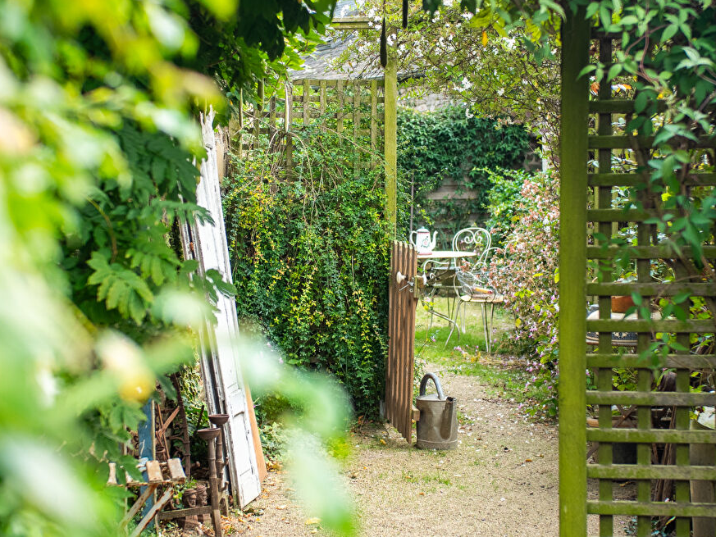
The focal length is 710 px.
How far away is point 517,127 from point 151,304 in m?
9.61

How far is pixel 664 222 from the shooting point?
2104 millimetres

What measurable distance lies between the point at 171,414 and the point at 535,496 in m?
2.15

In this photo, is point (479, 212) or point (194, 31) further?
point (479, 212)

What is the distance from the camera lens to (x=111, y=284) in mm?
1730

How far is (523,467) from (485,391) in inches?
59.8

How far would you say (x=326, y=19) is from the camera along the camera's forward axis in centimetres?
250

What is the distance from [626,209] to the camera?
90.0 inches

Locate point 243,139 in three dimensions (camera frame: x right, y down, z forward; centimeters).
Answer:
(-81, -93, 507)

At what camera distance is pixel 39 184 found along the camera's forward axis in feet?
1.74

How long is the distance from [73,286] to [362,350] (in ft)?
11.7

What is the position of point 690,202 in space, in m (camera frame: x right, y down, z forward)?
(1.01, -0.20, 2.14)

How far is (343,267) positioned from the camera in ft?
16.8

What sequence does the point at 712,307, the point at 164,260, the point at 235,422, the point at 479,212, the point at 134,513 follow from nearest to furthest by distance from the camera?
the point at 164,260
the point at 712,307
the point at 134,513
the point at 235,422
the point at 479,212

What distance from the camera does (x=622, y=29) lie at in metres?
2.13

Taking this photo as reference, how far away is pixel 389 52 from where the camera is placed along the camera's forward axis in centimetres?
513

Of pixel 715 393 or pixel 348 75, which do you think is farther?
pixel 348 75

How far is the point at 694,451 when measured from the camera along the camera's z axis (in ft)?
11.6

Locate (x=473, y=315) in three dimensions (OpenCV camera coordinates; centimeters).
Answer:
(140, 55, 866)

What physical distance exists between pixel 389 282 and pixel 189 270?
130 inches

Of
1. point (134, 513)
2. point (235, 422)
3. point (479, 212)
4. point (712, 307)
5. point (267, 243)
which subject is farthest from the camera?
point (479, 212)

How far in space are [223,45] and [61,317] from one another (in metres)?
2.17

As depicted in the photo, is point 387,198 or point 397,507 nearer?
point 397,507
